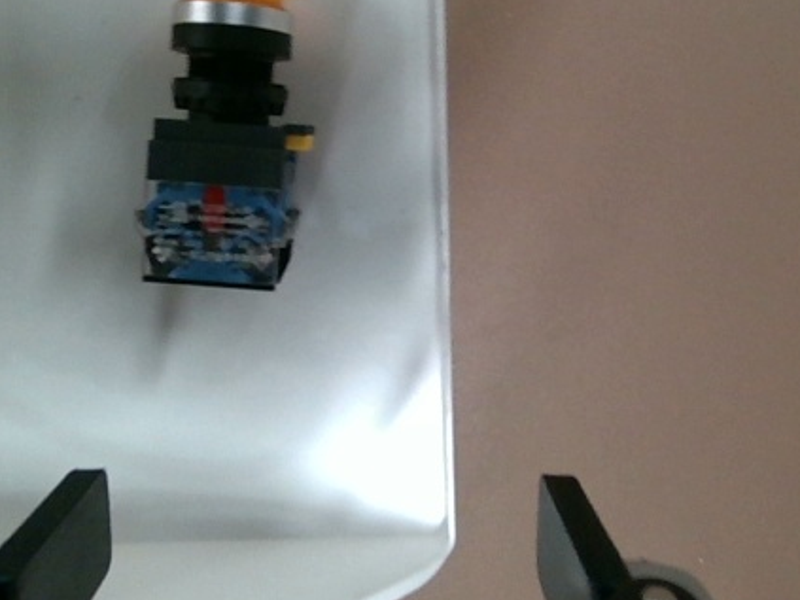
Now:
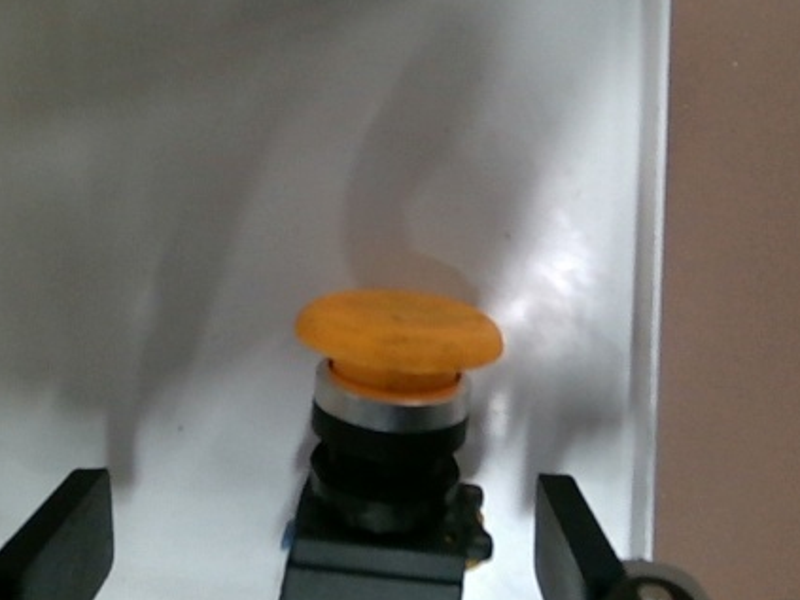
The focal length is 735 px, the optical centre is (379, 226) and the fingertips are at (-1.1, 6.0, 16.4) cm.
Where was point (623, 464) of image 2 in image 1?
[423, 106]
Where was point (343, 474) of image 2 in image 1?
[193, 72]
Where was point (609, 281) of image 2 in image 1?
out of view
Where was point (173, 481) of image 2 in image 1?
[72, 135]
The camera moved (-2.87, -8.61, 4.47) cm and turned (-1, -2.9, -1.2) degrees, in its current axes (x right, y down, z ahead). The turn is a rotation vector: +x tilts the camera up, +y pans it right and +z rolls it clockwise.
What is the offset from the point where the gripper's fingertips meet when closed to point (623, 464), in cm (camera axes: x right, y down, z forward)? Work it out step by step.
In image 1: (423, 106)
Lens distortion: small
Corrected for the turn = (423, 106) rotated by (1, 2.9, 1.2) degrees = (463, 94)
Shift in y = 94 - 464 = -370 px
Pixels from centre = 94 - 226 = -132 px
Depth = (focal length × move down - pixels from centre × move ahead) / shift = (735 × (-8.61) - (-132) × 4.47) / (-370) = (-6328.35 - (-590.04)) / (-370) = -5738.31 / (-370) = 15.5 cm
Right of the camera = (x - centre x) × depth / focal length = (623 - 379) × 15.5 / 735 = 5.1 cm
Down from the camera = (y - centre y) × depth / focal length = (464 - 226) × 15.5 / 735 = 5.0 cm
From the fingertips = (right, down, depth) - fingertips = (5.1, 5.0, 15.5) - (-1.1, 6.0, 16.4) = (6.2, -1.0, -0.9) cm
Between the fingers? no
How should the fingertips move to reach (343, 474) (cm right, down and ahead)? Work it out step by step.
In image 1: (193, 72)
Lens distortion: small
Corrected for the turn = (193, 72) rotated by (1, 2.9, 1.2) degrees = (235, 57)
Shift in y = 57 - 474 = -417 px
Pixels from centre = 57 - 226 = -169 px
Depth = (focal length × move down - pixels from centre × move ahead) / shift = (735 × (-8.61) - (-169) × 4.47) / (-417) = (-6328.35 - (-755.43)) / (-417) = -5572.92 / (-417) = 13.4 cm
Right of the camera = (x - centre x) × depth / focal length = (343 - 379) × 13.4 / 735 = -0.7 cm
Down from the camera = (y - centre y) × depth / focal length = (474 - 226) × 13.4 / 735 = 4.5 cm
From the fingertips = (right, down, depth) - fingertips = (-0.7, 4.5, 13.4) - (-1.1, 6.0, 16.4) = (0.4, -1.5, -3.0) cm
Between the fingers? maybe
